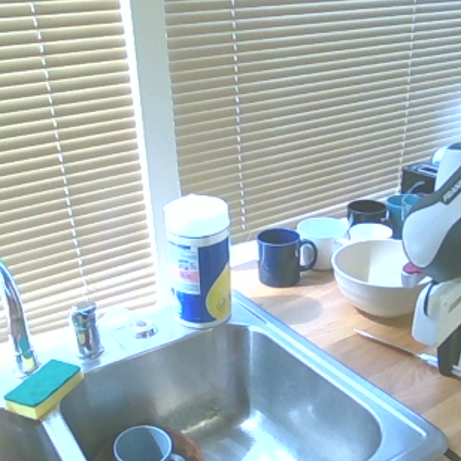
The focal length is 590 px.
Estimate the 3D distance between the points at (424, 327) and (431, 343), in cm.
2.4
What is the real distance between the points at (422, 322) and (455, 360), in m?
0.155
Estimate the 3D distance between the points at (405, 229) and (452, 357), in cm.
27.7
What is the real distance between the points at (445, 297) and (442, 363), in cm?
16.3
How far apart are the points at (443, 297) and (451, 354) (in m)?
0.140
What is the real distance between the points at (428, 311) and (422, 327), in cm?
2.5
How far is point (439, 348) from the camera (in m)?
0.860
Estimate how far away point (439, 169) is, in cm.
75.3
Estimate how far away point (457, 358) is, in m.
0.875
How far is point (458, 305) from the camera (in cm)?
79.7
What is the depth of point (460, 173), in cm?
59.8
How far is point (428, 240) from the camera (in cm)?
64.5
